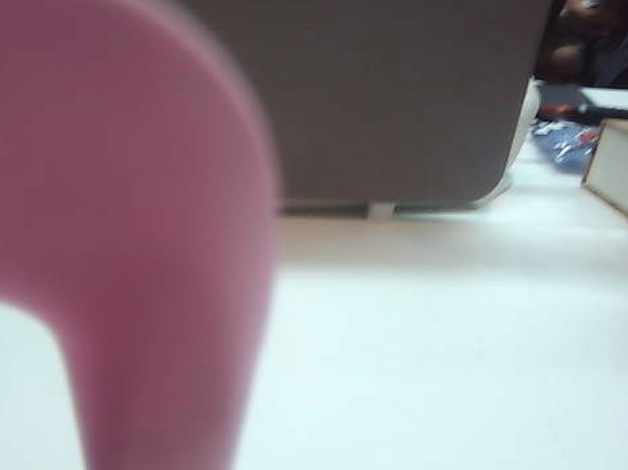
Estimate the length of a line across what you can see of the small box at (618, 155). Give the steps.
Real size: about 9.3 cm
Edges: (618, 121), (618, 208)
Size in pixels = 208 - 121 = 87 px
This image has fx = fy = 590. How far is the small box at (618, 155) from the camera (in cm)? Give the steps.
Distance from the camera = focal length * real size / size in pixels = 590 * 9.3 / 87 = 63.1 cm
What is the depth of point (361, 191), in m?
0.550
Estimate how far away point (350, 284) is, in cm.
45.1
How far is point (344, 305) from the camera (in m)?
0.423
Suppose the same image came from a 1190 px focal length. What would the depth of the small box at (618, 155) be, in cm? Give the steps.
Distance from the camera = focal length * real size / size in pixels = 1190 * 9.3 / 87 = 127.2 cm
